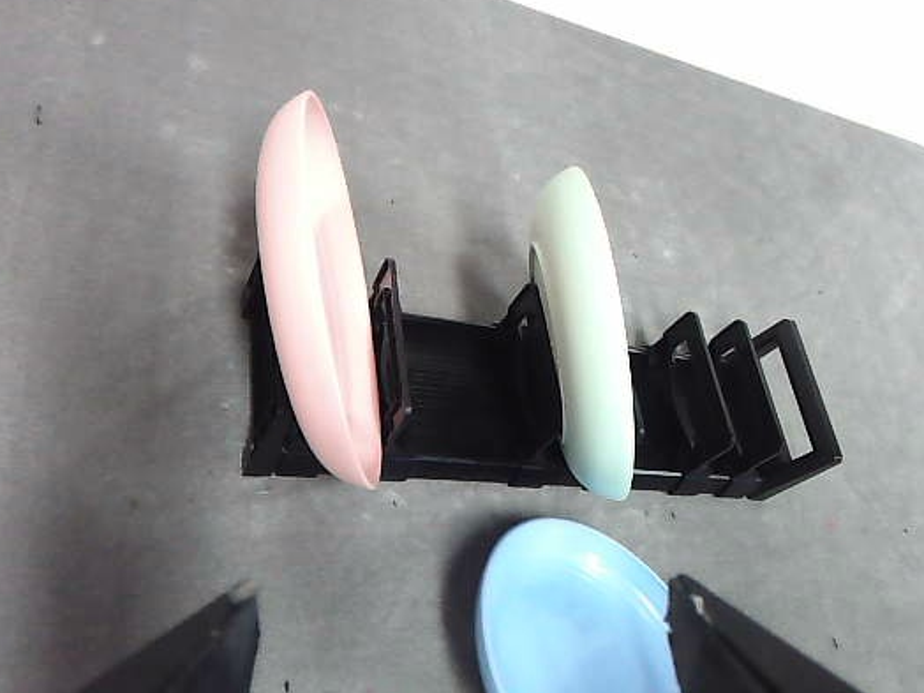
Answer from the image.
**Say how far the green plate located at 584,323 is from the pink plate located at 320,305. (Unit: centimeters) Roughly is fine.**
around 13cm

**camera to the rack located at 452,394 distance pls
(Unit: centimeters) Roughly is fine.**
around 53cm

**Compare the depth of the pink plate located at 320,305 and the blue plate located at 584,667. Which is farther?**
the blue plate

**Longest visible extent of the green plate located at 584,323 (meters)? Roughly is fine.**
around 0.18m

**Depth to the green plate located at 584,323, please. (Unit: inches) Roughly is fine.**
around 15in

